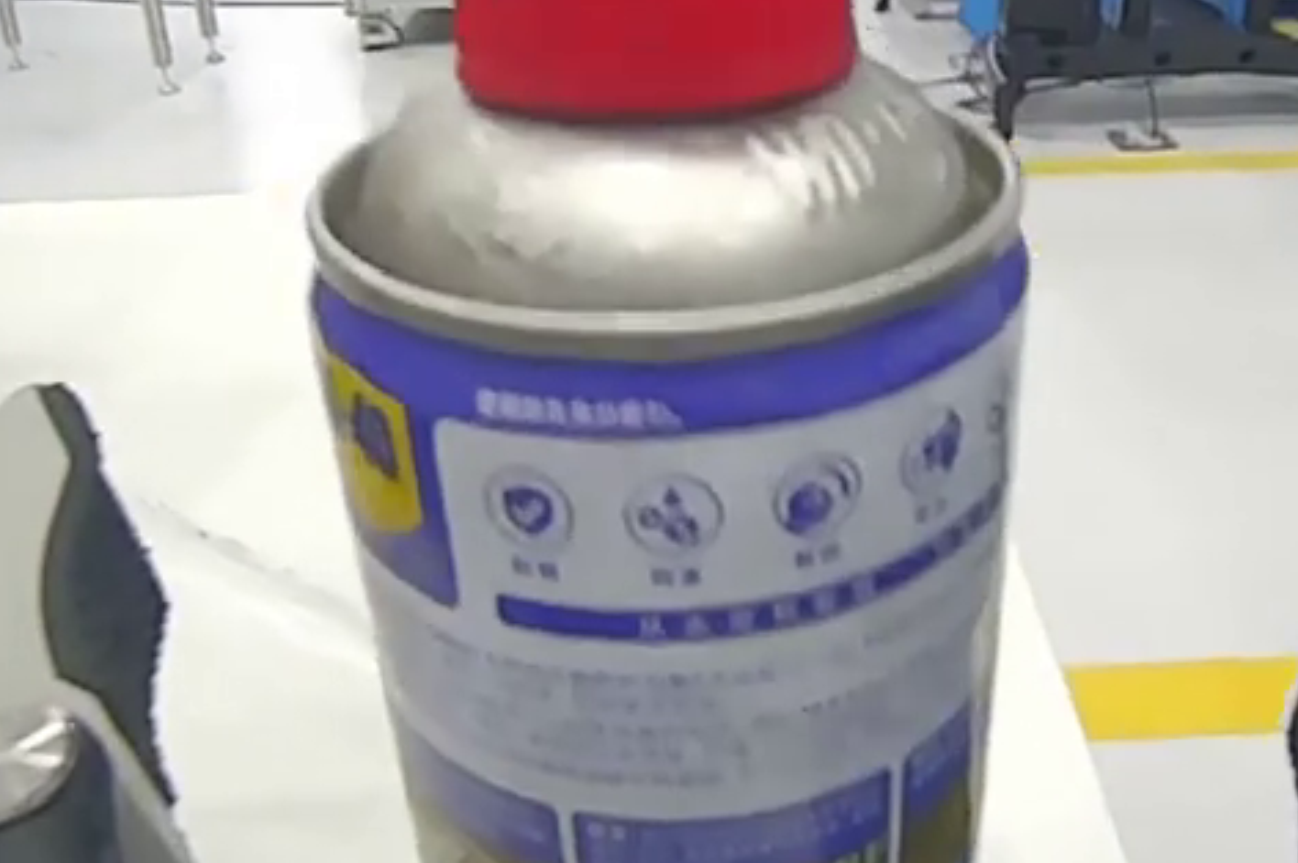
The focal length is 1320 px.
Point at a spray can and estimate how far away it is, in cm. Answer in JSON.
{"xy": [686, 446], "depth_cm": 10.0}
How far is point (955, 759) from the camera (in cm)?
13.1
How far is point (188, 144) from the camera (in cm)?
273.0
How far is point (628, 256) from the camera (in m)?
0.10
